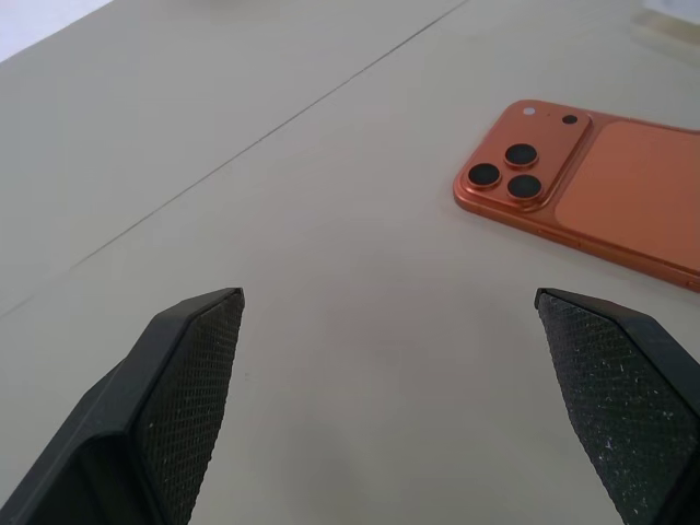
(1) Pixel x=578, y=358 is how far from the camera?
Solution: 8.5 cm or so.
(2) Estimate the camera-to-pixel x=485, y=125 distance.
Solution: 23.4 cm.
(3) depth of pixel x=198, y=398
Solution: 7.3 cm, roughly.
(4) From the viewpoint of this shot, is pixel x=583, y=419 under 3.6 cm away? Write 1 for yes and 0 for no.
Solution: 0
